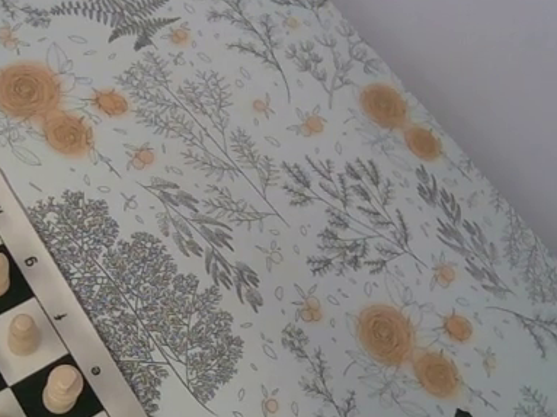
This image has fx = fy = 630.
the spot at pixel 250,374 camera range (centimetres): 36.5
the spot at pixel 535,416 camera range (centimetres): 43.1
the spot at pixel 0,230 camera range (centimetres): 34.0
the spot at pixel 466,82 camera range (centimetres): 49.1
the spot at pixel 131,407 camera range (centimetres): 32.8
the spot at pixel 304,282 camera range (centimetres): 40.6
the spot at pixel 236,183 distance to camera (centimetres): 41.9
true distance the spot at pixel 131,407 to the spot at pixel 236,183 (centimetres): 16.3
